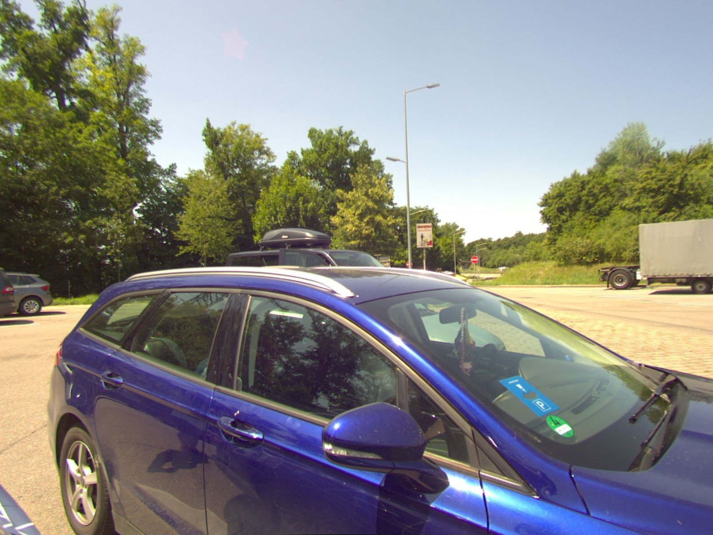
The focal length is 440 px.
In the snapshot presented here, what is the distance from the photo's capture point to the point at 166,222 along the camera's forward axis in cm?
3653

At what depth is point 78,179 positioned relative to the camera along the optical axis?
26.6 m

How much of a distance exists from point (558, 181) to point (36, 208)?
50.0m

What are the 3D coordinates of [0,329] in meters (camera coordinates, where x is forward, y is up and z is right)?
(11.99, -1.67, -9.88)

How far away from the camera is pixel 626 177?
45779 mm

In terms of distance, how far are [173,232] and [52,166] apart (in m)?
10.0

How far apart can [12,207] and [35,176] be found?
2.30m

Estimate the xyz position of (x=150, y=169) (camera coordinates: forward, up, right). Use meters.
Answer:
(36.37, 7.90, -17.19)

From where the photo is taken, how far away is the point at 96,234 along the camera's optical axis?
93.0 feet

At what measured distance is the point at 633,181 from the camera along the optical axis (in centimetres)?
4492

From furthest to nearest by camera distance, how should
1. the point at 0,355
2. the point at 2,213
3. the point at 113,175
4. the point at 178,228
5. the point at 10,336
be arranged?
the point at 178,228 > the point at 113,175 > the point at 2,213 > the point at 10,336 > the point at 0,355

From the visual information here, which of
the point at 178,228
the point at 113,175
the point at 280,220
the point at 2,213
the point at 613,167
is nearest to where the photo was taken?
the point at 2,213

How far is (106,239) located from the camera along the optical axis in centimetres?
2880

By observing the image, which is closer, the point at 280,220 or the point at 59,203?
the point at 59,203

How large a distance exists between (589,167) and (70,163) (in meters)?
49.7

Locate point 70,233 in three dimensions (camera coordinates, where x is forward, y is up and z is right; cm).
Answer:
(2468, 187, -1627)

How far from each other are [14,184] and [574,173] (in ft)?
161

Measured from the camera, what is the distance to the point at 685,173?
3470cm

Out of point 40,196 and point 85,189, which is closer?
point 40,196

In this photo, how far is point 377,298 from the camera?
8.25 ft

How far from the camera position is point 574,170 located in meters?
48.8

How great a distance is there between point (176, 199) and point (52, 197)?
13.0 meters

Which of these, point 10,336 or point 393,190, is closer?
point 10,336
